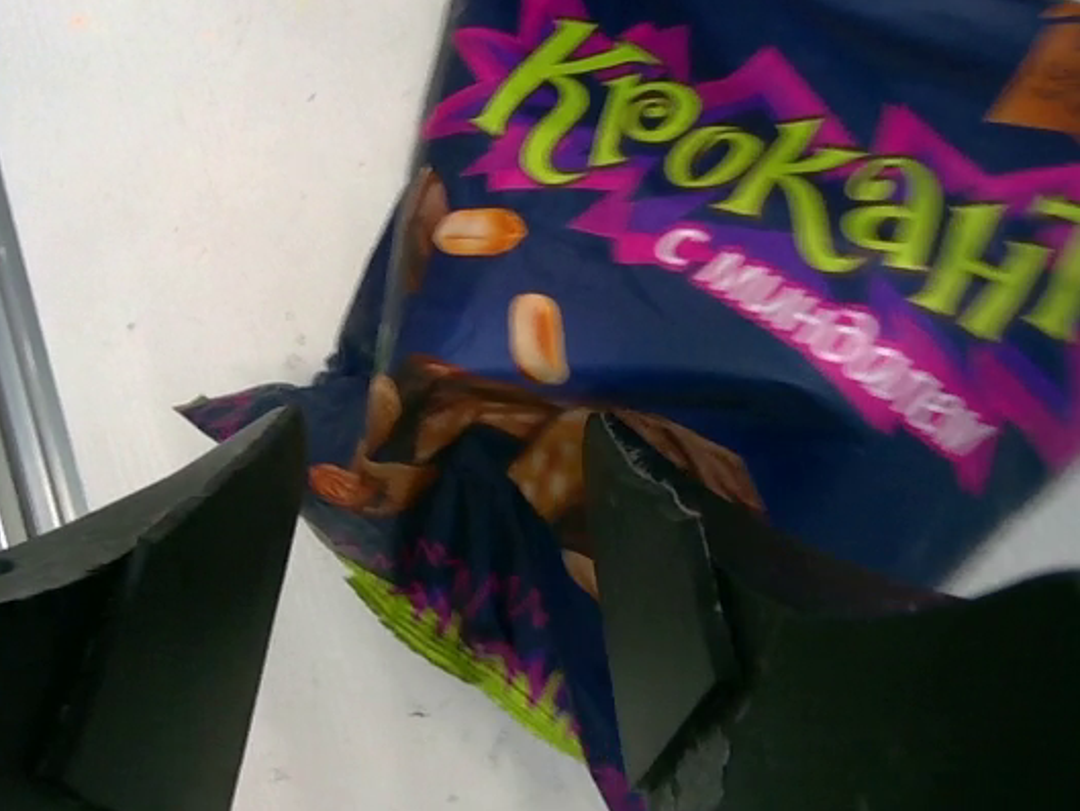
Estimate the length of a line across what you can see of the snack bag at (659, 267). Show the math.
True size ≈ 13.3 cm
Endpoints: (428, 104), (1009, 514)
Size in pixels = √((1009 - 428)² + (514 - 104)²) = 711 px
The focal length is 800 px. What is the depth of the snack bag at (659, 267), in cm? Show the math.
Distance from the camera = focal length × true size / size in pixels = 800 × 13.3 / 711 = 15.0 cm
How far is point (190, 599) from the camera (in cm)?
9.1
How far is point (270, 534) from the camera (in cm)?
12.5
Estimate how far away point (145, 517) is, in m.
0.09
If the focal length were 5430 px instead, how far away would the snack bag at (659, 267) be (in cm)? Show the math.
Distance from the camera = focal length × true size / size in pixels = 5430 × 13.3 / 711 = 101.6 cm
